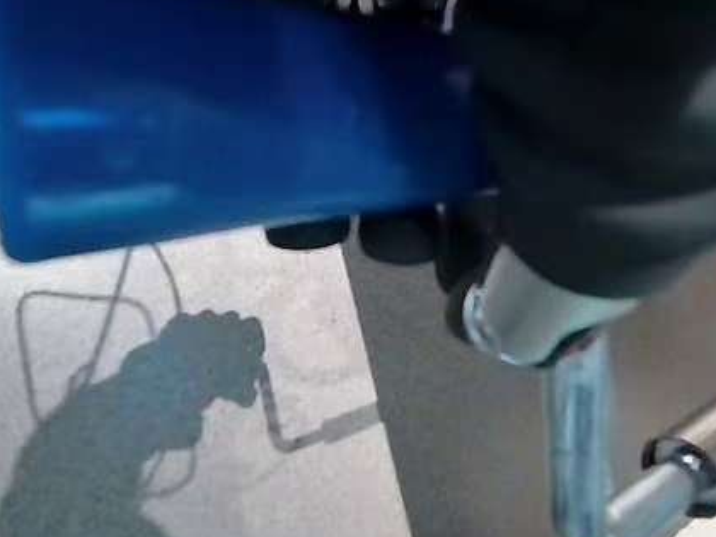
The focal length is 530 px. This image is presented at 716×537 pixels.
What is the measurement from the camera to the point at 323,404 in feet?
1.706

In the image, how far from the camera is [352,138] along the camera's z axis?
8.4cm

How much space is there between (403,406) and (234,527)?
0.207 m

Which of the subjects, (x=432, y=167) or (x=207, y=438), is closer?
(x=432, y=167)

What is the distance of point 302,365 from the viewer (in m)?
0.515

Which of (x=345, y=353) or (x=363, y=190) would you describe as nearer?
(x=363, y=190)

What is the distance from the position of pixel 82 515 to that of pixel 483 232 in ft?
1.450

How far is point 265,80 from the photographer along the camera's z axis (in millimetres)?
75

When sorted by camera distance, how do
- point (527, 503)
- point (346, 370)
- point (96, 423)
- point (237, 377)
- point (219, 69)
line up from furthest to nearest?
point (527, 503) → point (346, 370) → point (237, 377) → point (96, 423) → point (219, 69)

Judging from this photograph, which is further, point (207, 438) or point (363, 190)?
point (207, 438)

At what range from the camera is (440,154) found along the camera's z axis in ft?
0.300

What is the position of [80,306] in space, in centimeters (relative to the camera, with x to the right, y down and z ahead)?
(-22.3, 3.1, 43.2)

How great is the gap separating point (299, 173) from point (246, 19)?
21 mm

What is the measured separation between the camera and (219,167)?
7.3 cm

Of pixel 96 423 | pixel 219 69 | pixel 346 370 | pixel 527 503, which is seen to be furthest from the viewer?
pixel 527 503

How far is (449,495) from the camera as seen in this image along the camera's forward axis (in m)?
0.578

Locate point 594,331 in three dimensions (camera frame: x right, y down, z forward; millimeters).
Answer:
(41, 11, 92)

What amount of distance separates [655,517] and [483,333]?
13.7cm

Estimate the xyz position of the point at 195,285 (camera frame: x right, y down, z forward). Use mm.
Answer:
(-145, 16, 476)

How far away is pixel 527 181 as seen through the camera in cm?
6.8

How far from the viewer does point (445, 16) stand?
93 millimetres

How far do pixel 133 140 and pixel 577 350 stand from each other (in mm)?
82

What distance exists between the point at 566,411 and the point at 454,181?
77mm
